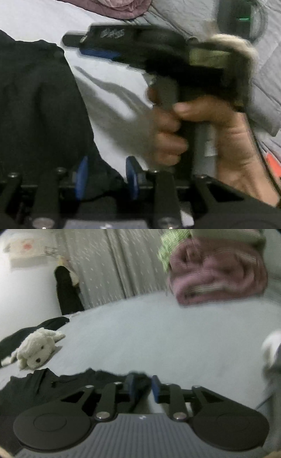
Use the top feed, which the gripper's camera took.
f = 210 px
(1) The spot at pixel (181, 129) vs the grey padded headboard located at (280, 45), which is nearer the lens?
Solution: The spot at pixel (181, 129).
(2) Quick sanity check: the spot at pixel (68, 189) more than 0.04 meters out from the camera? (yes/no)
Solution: Yes.
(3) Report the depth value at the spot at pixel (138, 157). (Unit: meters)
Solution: 0.203 meters.
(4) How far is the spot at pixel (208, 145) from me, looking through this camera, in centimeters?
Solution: 17.9 centimeters.
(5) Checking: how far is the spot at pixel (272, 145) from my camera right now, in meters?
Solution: 0.558 meters.
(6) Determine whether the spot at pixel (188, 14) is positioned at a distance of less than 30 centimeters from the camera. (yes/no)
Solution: No.
